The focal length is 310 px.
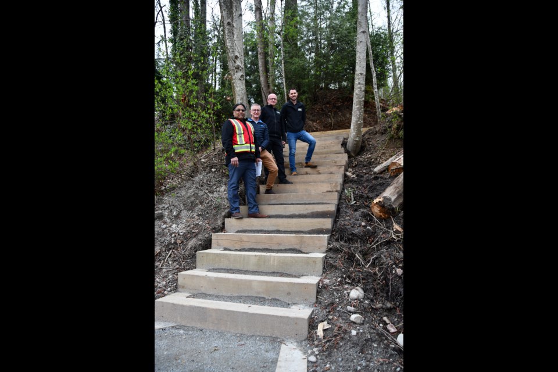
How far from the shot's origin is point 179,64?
26.8 feet

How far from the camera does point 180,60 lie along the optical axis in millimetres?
6965

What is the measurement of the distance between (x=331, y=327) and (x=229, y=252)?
1908 mm

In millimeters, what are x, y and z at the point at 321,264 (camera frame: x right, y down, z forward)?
(528, 987, 3891)

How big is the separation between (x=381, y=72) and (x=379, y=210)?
31.4 ft

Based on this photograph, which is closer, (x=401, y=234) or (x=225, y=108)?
(x=401, y=234)

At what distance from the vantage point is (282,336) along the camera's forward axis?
124 inches

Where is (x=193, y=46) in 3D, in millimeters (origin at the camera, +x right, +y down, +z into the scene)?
(-2882, -4711, 10508)

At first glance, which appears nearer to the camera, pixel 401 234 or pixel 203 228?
pixel 401 234

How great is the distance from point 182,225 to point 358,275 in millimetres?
3217

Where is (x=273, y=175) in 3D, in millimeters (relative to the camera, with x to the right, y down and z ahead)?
(-105, -193, 5906)

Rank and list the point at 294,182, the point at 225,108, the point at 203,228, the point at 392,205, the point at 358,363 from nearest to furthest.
the point at 358,363
the point at 392,205
the point at 203,228
the point at 294,182
the point at 225,108

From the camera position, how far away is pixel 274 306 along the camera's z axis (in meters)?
3.54

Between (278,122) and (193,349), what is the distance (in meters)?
4.45

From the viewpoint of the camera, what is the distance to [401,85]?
27.7 feet

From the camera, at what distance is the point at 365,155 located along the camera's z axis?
7016mm

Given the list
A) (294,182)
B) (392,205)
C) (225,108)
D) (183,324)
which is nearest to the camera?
(183,324)

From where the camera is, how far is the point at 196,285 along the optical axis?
4.12m

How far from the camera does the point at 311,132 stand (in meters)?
11.9

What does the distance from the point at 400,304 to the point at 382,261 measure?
1.91 ft

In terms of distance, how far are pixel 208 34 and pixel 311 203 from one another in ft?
28.2

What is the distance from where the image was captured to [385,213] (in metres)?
4.53
